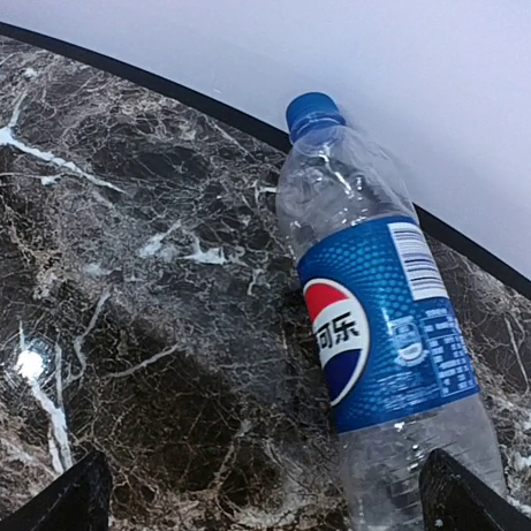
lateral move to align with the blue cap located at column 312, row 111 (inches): right: 1.0
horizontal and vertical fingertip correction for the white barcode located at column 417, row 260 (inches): right: 2.2 and up: 1.3
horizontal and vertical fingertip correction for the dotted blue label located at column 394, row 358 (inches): right: 1.7 and up: 0.3
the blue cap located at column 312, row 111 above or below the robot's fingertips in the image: above
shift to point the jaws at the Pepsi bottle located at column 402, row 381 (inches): right: 1.8 and up: 0.1
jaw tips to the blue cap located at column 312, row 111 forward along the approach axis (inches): 6.0
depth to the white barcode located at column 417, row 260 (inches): 5.5
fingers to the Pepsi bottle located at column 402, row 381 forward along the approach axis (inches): 1.3
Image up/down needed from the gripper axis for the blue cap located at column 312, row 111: up
